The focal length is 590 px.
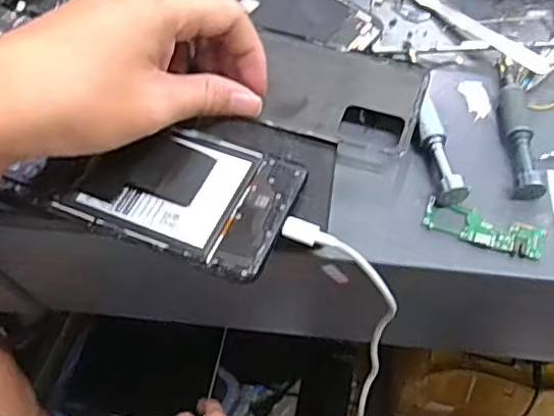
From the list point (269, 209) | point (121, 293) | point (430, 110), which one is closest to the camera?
point (269, 209)

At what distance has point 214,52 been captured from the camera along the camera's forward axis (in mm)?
357

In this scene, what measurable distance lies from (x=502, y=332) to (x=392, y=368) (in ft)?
0.511

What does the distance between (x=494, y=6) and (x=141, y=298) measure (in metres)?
0.556

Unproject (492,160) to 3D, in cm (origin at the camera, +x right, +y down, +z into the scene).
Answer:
(12.7, -2.8, 33.4)

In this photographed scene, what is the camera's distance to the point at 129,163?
32.4 cm

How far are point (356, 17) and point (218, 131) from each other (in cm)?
13.3

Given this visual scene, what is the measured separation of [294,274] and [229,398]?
16.7 cm

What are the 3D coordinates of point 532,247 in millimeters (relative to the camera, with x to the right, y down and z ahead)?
(135, 21, 301)

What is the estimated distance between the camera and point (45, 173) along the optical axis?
1.075ft

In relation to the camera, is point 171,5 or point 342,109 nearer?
point 171,5

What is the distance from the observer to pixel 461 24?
0.383 metres

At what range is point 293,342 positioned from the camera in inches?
31.00

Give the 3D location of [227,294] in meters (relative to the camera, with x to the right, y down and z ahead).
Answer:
(-0.061, 0.109, 0.789)

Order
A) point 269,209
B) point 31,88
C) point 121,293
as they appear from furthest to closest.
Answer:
point 121,293 > point 269,209 > point 31,88

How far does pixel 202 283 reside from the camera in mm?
787

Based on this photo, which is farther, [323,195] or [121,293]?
[121,293]

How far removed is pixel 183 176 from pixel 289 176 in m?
0.056

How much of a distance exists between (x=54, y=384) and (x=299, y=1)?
60.7 cm

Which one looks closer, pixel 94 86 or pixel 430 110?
pixel 94 86

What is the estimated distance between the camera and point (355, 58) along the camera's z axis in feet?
1.179

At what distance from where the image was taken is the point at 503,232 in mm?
307

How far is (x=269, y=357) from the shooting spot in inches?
31.23
